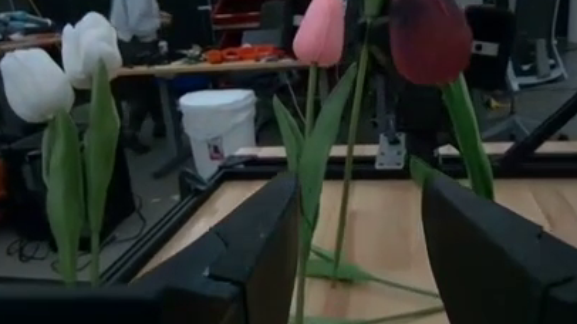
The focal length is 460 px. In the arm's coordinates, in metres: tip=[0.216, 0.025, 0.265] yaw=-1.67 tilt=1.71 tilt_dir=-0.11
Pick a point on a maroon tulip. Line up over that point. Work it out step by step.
Maroon tulip: pixel (428, 30)
Going straight down, the gripper lands: below the picture
Gap right in the picture ≈ 0.031 m
Gap up in the picture ≈ 0.079 m
Picture right, in the arm's axes = (cos(yaw), sin(yaw)) = (cos(-1.67), sin(-1.67)) = (-0.099, -0.995)
Picture up, in the arm's axes = (-sin(yaw), cos(yaw)) = (0.995, -0.099)
Move = gap right * picture right + gap up * picture up = 0.031 * (-0.099, -0.995) + 0.079 * (0.995, -0.099) = (0.076, -0.039) m
New position = tip + move = (0.216, 0.025) + (0.076, -0.039) = (0.292, -0.014) m
Length of the move = sqrt(0.076^2 + (-0.039)^2) = 0.085 m
Lined up before the move (within 0.02 m)? 0.085 >= 0.02, so no
